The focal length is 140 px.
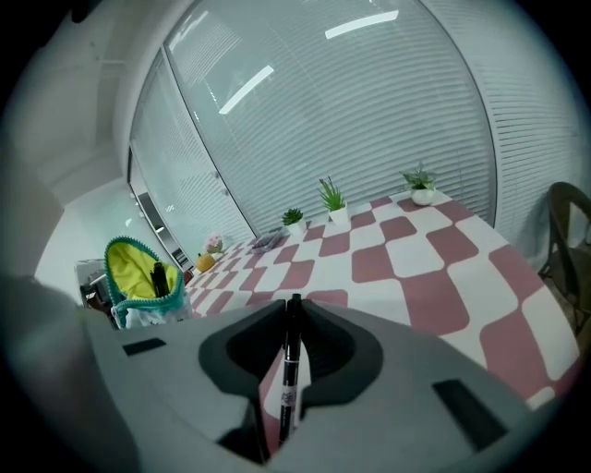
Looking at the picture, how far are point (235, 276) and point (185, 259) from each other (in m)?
2.277

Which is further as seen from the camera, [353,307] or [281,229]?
[281,229]

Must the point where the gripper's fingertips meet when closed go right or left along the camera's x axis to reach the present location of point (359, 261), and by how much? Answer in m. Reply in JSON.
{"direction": "right", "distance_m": 0.117}

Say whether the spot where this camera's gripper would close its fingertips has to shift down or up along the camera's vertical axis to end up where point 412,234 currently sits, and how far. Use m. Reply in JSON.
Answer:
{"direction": "up", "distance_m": 0.054}

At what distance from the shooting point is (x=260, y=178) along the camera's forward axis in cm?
54.8

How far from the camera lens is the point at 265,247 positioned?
44.5cm

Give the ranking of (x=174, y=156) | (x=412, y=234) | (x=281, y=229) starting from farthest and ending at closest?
(x=174, y=156) → (x=281, y=229) → (x=412, y=234)

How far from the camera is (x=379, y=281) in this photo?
0.561 feet

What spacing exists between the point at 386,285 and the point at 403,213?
0.665ft

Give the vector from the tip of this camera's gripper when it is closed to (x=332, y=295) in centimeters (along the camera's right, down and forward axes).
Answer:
(6.2, 3.6, 8.6)

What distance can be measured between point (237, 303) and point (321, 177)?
454 millimetres

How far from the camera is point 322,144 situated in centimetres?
40.6

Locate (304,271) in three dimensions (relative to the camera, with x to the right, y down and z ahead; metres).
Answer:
(0.017, 0.074, 0.277)

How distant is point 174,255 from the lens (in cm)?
179.2

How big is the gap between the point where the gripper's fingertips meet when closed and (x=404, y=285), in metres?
0.151

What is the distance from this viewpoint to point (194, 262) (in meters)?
1.266

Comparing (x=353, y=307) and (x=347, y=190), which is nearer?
(x=353, y=307)

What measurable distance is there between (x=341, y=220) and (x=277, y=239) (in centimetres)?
23.2

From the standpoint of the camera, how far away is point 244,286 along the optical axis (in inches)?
12.82

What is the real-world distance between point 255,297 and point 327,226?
10.86 inches

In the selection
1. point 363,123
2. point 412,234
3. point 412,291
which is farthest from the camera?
point 363,123

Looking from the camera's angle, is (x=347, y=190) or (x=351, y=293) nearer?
(x=351, y=293)

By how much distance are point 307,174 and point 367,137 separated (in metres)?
0.232

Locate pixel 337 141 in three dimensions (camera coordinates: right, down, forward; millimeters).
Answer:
(133, -295, 386)

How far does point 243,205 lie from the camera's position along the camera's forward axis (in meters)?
0.650

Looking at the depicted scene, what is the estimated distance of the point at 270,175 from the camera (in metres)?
0.527

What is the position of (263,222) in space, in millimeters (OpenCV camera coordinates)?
(-154, -59, 658)
